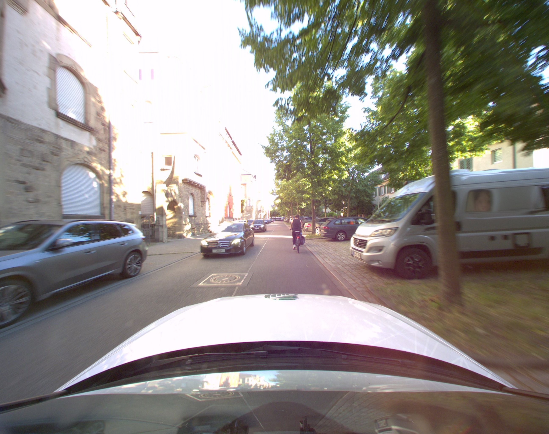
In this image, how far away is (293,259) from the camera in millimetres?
7828

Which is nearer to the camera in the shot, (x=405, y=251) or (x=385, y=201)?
(x=405, y=251)

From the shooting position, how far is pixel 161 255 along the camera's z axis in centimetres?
924

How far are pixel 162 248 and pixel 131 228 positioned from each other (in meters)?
6.05

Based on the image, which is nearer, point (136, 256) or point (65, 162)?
point (136, 256)

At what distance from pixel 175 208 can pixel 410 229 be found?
1659cm

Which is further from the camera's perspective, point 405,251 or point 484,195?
point 484,195

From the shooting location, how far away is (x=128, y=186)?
1103 cm

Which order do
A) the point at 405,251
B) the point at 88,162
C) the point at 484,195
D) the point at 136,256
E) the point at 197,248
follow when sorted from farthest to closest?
the point at 197,248
the point at 88,162
the point at 136,256
the point at 484,195
the point at 405,251

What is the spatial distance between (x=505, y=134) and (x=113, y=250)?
325 inches

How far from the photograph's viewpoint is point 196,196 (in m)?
19.9

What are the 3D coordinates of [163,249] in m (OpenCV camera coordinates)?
(-6.21, 1.80, 11.10)

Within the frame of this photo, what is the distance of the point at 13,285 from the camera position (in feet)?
10.5

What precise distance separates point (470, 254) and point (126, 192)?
1409 centimetres

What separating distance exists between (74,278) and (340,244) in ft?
33.1

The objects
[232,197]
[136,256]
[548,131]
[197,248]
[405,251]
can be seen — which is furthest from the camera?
[232,197]

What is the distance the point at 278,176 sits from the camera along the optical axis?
15.6m

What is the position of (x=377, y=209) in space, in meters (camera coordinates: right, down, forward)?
(3.18, -0.20, 6.56)

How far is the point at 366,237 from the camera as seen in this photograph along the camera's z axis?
17.3ft

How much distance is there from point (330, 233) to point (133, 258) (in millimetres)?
10045

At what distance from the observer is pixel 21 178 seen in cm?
651

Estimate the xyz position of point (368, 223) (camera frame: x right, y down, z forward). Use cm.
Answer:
(251, 22, 571)

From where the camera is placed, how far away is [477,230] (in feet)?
15.4
